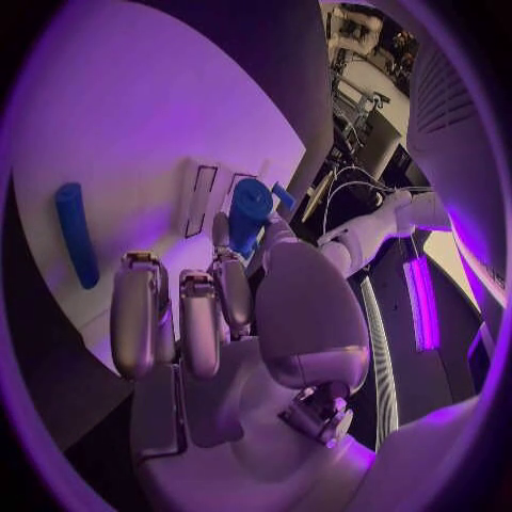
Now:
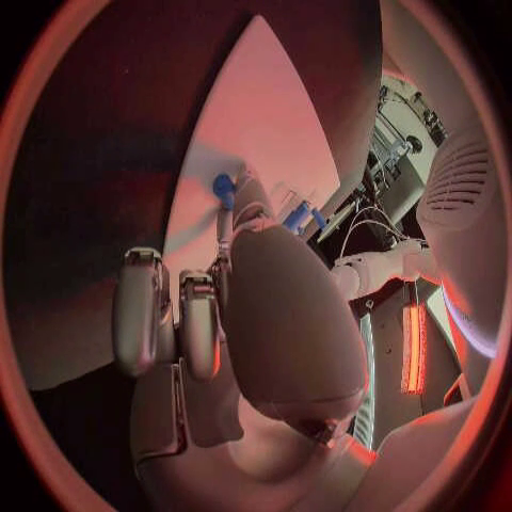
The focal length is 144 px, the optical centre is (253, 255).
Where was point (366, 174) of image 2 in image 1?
[337, 137]
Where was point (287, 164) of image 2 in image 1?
[183, 132]
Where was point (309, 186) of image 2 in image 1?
[253, 156]
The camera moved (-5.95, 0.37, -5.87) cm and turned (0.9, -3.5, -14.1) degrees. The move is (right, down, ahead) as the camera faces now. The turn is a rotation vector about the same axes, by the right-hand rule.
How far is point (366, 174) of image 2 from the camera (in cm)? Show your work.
In image 1: (337, 137)
Lens distortion: too large to triangulate
Estimated depth: about 56.3 cm
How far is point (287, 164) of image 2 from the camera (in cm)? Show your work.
In image 1: (183, 132)
Lens distortion: too large to triangulate
Estimated depth: about 13.6 cm
